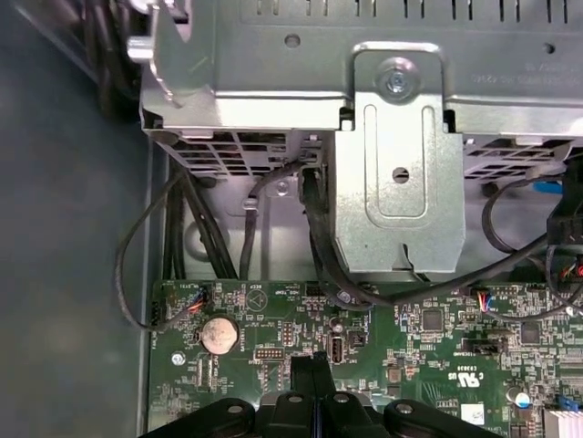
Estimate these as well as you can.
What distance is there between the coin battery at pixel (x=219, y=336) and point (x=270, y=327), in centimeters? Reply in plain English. Measured point to point, the coin battery at pixel (x=219, y=336) and point (x=270, y=327) are 3 cm apart.
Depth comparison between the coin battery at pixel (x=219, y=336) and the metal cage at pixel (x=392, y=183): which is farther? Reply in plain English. Out of the coin battery at pixel (x=219, y=336) and the metal cage at pixel (x=392, y=183), the one further from the camera is the coin battery.
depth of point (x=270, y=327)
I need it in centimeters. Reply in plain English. Along the camera's viewing axis, point (x=270, y=327) is 21 cm out.
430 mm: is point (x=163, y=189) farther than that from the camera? No
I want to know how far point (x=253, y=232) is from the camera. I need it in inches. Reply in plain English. Point (x=253, y=232) is at a depth of 9 in.
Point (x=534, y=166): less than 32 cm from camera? Yes
